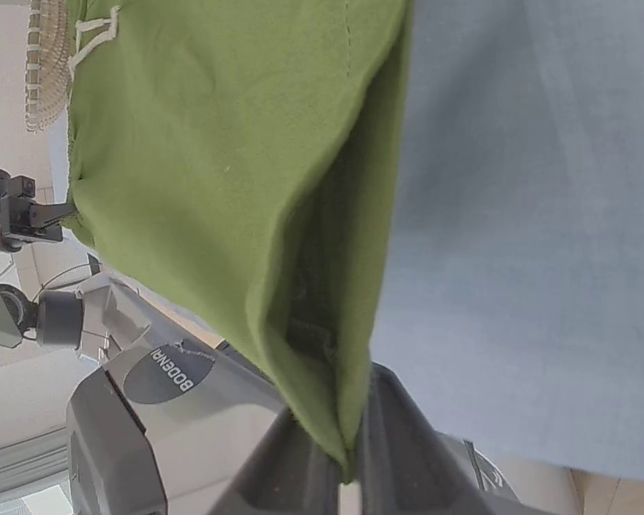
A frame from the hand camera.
<question>Is the spot at (210, 54) nearer the camera than the spot at (513, 58), or is it the reverse?</question>
<answer>spot at (513, 58)</answer>
<question>Is the spot at (133, 108) nearer the camera than the spot at (464, 80), or is it the reverse?</question>
<answer>spot at (464, 80)</answer>
<question>Is the spot at (527, 125) nearer the camera than the spot at (489, 284), or is it the reverse?</question>
<answer>spot at (527, 125)</answer>
<question>Estimate depth: the spot at (510, 242). (Unit: centimetres) Roughly is fine.</question>
<answer>9</answer>
<question>Between the spot at (210, 54) and the spot at (513, 58), how far is it? (Unit: centimetres) Roughly is fine.</question>
<answer>14</answer>
<question>How much distance lies between the spot at (527, 125) and the spot at (489, 284), point to point? (Unit: centimetres) Roughly is fine.</question>
<answer>4</answer>
<question>distance from the spot at (464, 80) to the spot at (133, 108)? (Unit: centimetres) Roughly is fine.</question>
<answer>22</answer>
